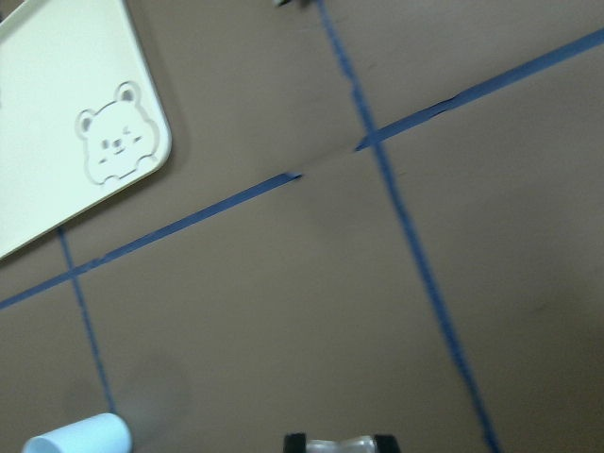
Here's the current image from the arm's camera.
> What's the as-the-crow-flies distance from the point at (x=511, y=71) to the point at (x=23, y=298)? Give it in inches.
Around 23.9 inches.
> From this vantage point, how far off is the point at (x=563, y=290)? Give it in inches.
Approximately 12.5 inches.
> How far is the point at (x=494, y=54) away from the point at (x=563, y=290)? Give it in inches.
Roughly 7.2 inches.
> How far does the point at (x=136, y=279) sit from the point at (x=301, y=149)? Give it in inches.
Roughly 9.4 inches.
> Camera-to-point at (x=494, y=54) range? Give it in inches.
The depth is 13.0 inches.
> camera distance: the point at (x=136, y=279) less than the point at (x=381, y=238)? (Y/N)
N
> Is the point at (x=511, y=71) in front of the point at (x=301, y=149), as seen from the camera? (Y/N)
Y
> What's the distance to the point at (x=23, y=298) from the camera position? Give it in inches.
It's roughly 22.1 inches from the lens.
